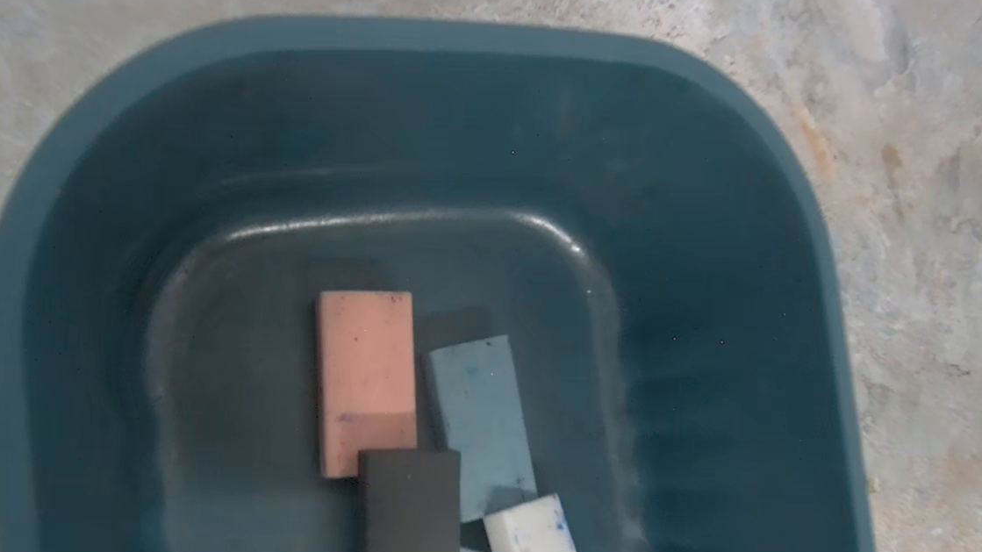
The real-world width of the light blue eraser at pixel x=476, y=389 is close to 2.3 centimeters.
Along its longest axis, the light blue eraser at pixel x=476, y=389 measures 4.4 centimeters.
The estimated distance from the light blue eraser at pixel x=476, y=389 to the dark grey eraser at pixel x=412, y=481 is 3.2 centimeters.
